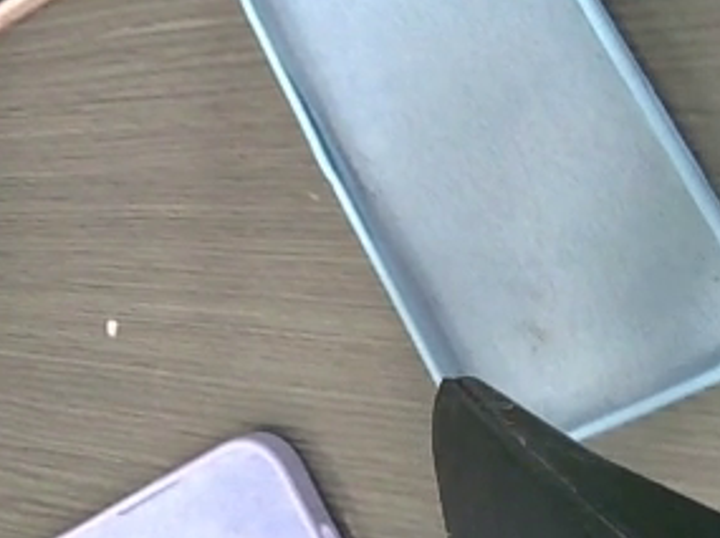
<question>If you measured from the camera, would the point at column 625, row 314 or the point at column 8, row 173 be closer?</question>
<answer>The point at column 625, row 314</answer>
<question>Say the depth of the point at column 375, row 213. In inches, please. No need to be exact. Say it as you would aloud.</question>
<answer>Ten inches</answer>
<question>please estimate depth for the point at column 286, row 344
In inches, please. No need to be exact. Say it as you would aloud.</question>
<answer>Eleven inches</answer>
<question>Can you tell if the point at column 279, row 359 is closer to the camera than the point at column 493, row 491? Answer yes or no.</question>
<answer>No</answer>
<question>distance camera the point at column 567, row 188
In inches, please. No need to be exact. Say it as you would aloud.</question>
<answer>Nine inches</answer>
